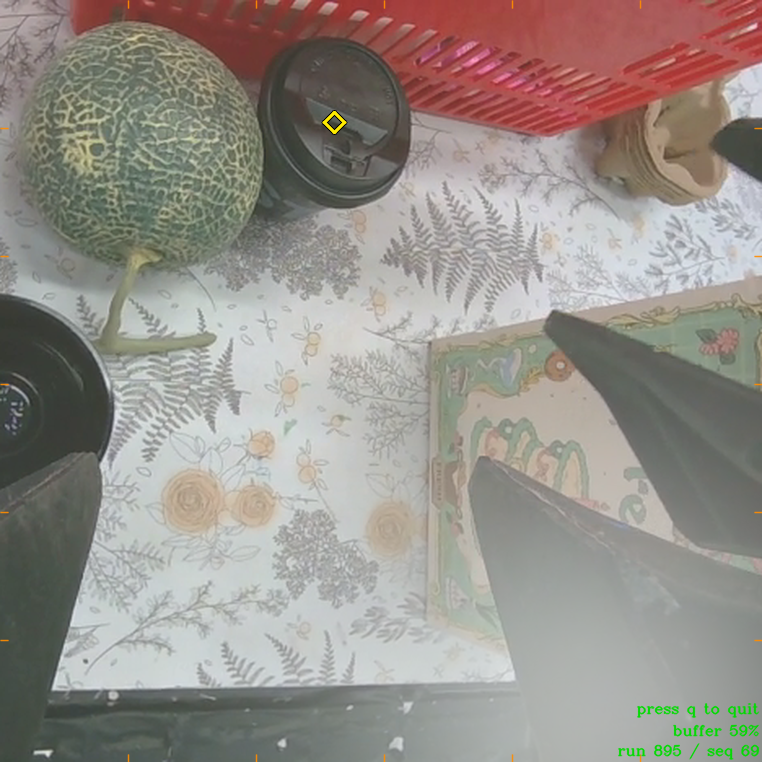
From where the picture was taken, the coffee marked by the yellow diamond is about 33.1 centimetres away.
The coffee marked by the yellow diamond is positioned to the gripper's right.
